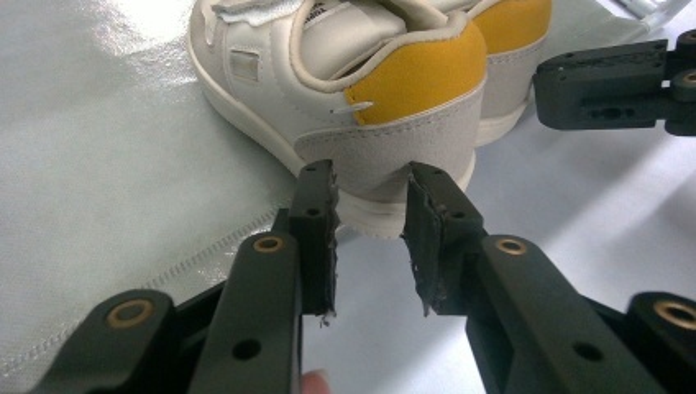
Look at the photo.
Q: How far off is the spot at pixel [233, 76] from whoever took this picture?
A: 14.2 centimetres
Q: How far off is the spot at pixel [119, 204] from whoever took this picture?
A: 16.6 centimetres
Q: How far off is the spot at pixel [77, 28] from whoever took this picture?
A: 20.7 centimetres
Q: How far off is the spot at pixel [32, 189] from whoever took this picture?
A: 16.3 centimetres
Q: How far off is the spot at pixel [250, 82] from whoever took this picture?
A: 13.4 centimetres
